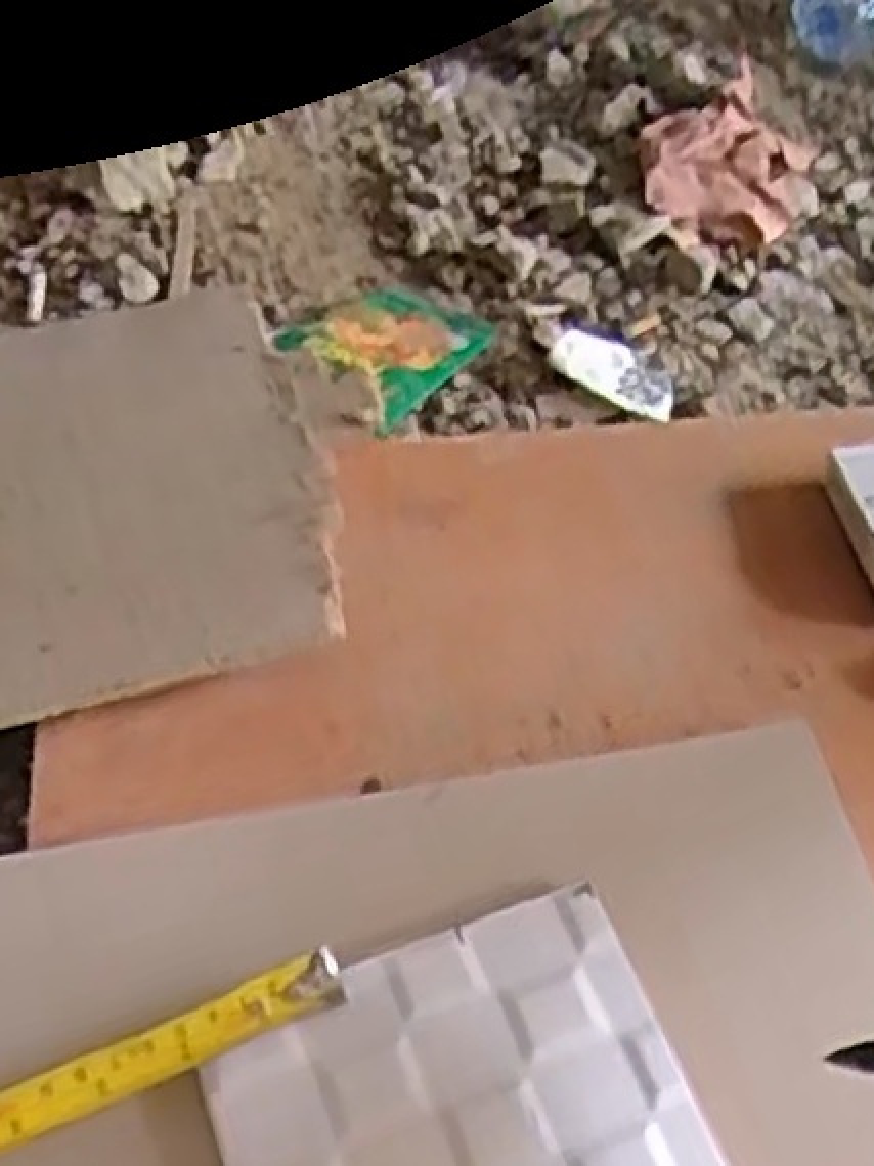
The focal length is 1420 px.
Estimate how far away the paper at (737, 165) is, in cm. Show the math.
Edges: (673, 112), (770, 245)
Physical span: about 10.4 cm
Apparent span = sqrt((770 - 673)^2 + (245 - 112)^2) = 165 px
Depth = focal length * physical span / apparent span = 1420 * 10.4 / 165 = 89.5 cm
